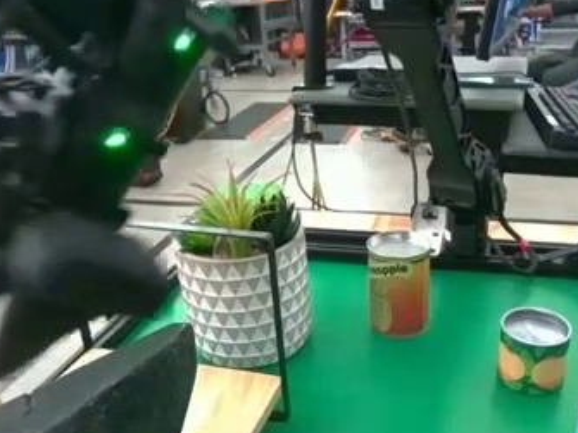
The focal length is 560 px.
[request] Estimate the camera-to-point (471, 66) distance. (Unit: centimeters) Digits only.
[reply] 126.8
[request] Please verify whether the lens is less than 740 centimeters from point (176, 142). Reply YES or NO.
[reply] YES
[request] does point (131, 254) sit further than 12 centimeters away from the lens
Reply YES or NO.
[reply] YES
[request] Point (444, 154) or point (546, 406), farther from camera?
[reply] point (444, 154)
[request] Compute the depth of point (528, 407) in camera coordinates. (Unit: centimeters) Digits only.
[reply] 47.6
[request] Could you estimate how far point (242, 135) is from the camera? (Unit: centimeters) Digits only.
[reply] 470.9
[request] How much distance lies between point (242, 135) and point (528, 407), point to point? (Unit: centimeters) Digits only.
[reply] 435.3
